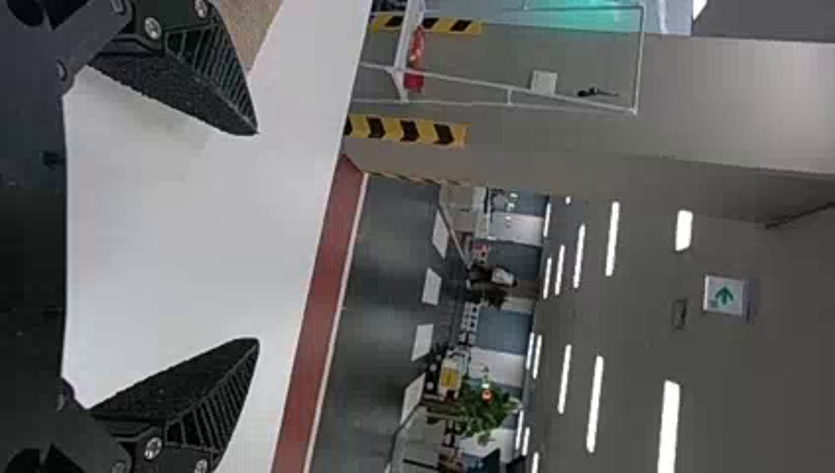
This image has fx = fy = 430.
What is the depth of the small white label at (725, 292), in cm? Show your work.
Actual size ≈ 22.0 cm
Opposite edges: (723, 312), (728, 279)
Size in pixels = √((728 − 723)² + (312 − 279)²) = 33 px
Depth = focal length × actual size ÷ size in pixels = 430 × 22.0 ÷ 33 = 286.7 cm
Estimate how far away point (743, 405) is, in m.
2.717
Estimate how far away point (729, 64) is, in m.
2.108
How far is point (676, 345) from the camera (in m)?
3.785
